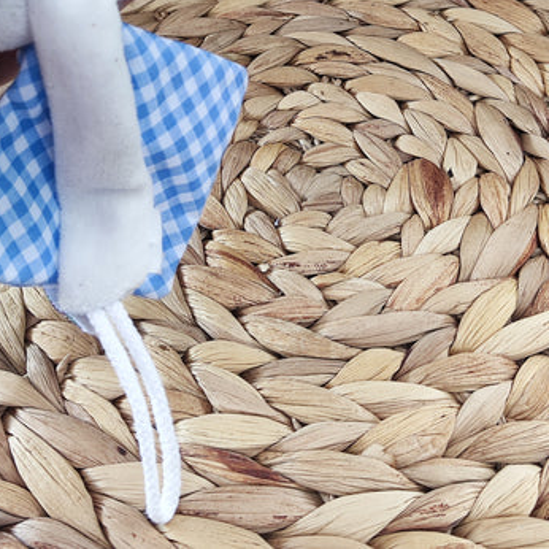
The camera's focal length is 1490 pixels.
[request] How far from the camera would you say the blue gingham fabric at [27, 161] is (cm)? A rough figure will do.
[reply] Somewhere near 34 cm.
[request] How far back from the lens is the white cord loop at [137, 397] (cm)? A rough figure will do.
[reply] Close to 35 cm.
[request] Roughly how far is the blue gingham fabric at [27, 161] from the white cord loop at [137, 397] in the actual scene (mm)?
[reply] My estimate is 63 mm.
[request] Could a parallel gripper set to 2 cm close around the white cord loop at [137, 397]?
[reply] yes
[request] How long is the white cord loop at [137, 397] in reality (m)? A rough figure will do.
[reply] Roughly 0.05 m at its longest.
